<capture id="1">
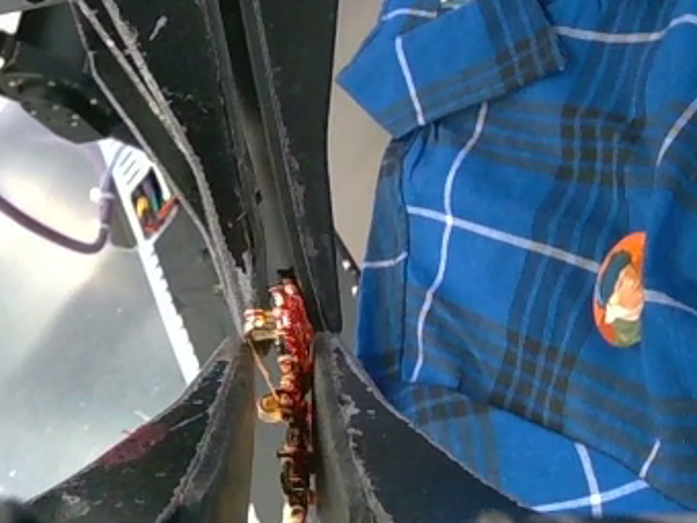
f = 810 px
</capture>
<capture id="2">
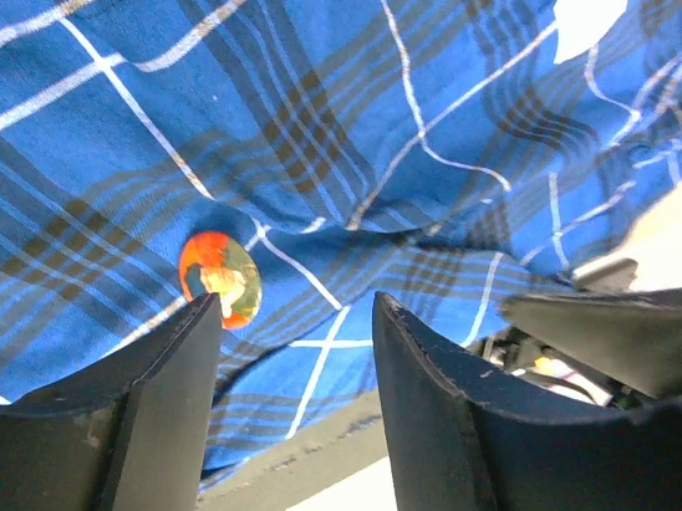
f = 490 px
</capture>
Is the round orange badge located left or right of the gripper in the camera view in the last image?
left
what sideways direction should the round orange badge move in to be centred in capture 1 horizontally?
left
